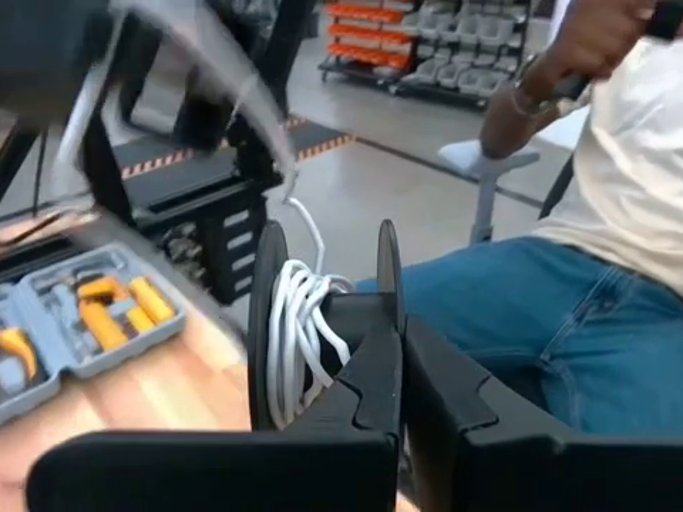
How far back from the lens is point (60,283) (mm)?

565 mm.

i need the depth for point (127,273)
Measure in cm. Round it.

58 cm.

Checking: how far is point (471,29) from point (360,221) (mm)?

1877 mm.

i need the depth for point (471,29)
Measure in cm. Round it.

312 cm.

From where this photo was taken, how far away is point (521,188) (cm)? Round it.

233 cm.

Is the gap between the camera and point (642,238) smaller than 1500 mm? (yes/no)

Yes.

